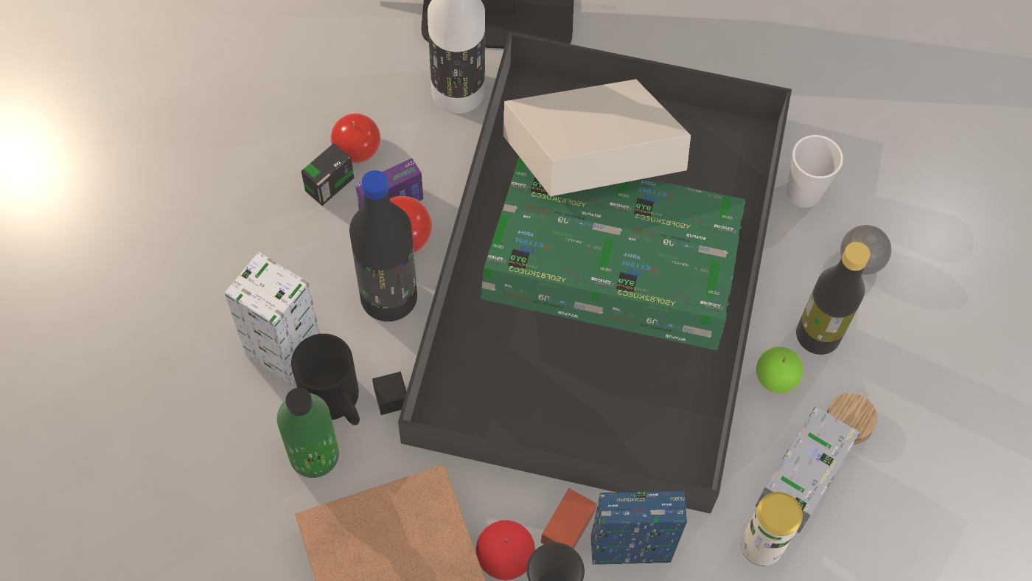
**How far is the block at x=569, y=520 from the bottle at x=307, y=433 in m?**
0.34 m.

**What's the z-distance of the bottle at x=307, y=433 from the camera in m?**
1.79 m.

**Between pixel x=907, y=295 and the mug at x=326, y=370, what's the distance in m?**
0.78 m.

